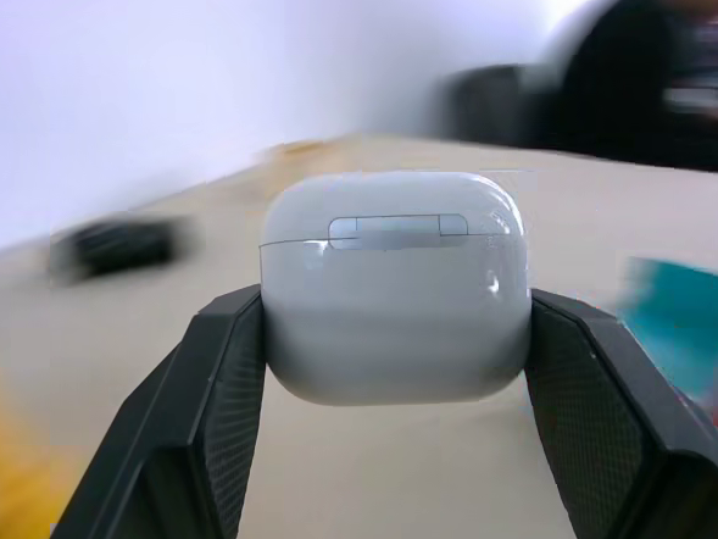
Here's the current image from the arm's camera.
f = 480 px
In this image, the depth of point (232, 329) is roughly 7.7 cm.
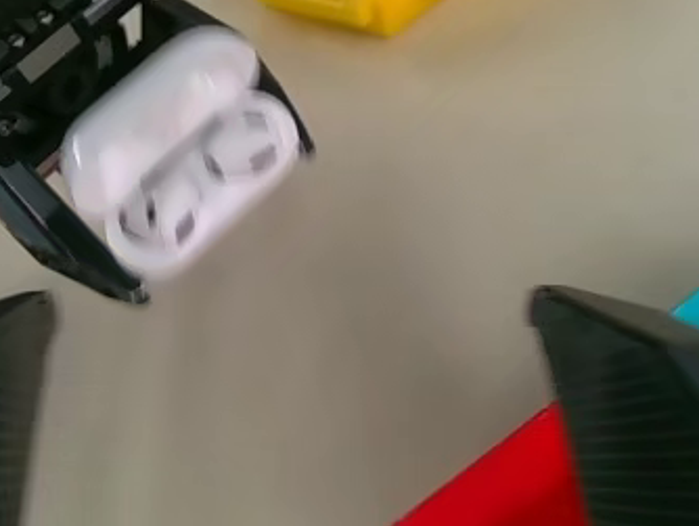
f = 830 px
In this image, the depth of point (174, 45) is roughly 18.8 cm.
